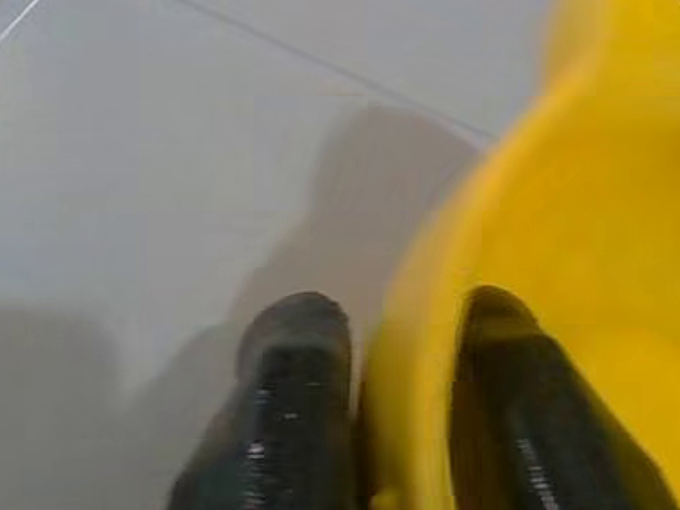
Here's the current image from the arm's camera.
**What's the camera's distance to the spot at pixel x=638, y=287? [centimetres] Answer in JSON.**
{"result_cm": 13.6}

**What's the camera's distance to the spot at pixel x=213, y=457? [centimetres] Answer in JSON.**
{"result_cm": 6.4}

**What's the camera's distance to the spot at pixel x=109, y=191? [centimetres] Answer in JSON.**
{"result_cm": 12.0}

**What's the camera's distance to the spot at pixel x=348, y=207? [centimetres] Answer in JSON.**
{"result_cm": 13.7}

